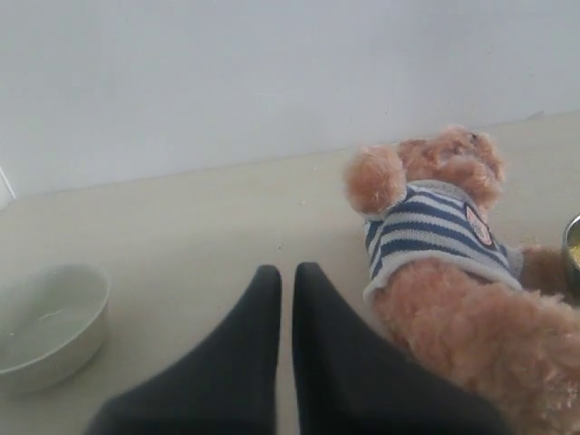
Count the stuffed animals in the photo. One stuffed animal
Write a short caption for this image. A fluffy teddy bear in a striped shirt lies on a pale table across from a light-coloured bowl.
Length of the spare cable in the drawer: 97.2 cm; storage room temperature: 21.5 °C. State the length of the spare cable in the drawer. The spare cable in the drawer is 97.2 cm long.
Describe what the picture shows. Beyond two dark gripper fingers, a pale tabletop holds a light round bowl on the left, a brown plush bear in a blue and white striped top on the right, and part of a metallic-rimmed round object at the right edge.
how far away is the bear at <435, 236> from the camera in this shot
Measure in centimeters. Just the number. 31.6
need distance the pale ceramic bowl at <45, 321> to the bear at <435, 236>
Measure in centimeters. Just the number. 36.8
